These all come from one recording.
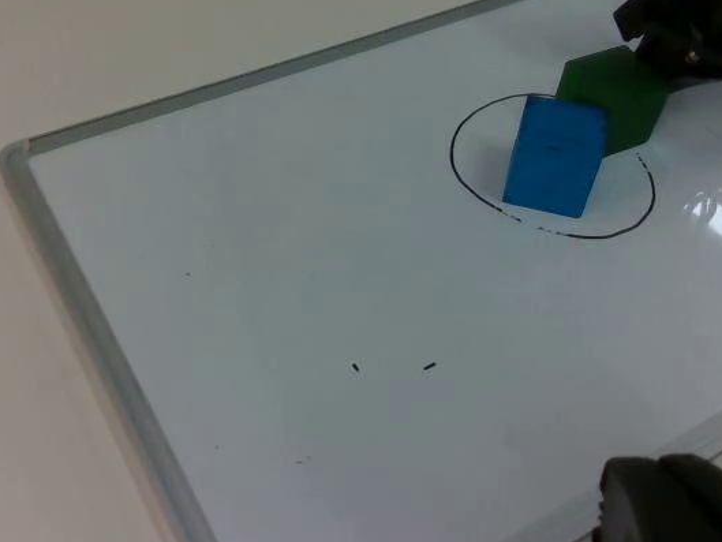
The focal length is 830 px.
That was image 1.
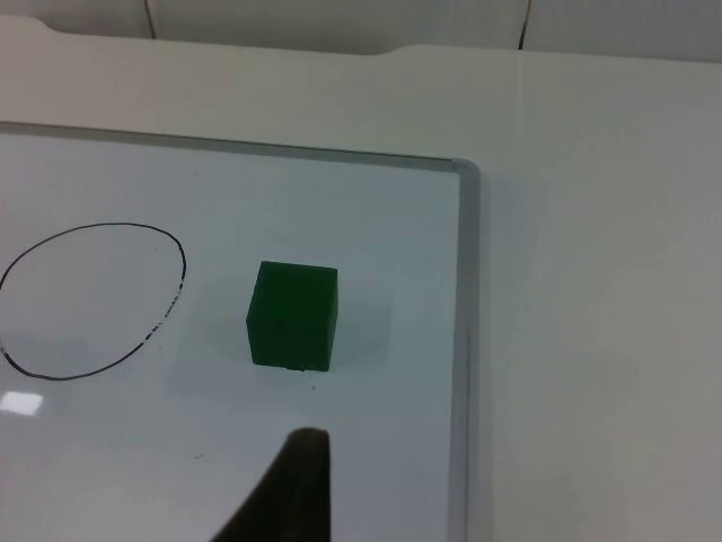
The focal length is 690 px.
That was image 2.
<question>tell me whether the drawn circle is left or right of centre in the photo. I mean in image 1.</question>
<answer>right</answer>
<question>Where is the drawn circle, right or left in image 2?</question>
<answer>left</answer>
